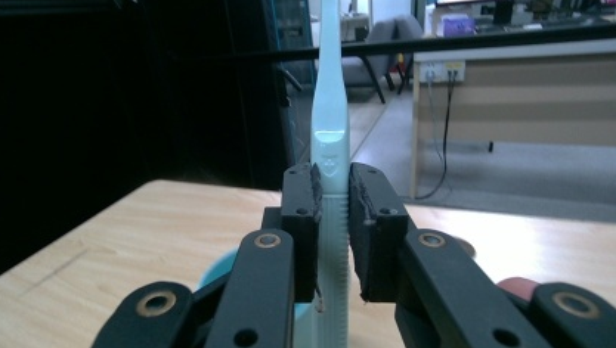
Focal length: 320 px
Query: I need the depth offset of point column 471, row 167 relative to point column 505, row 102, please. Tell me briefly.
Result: The gap is 0.58 m.
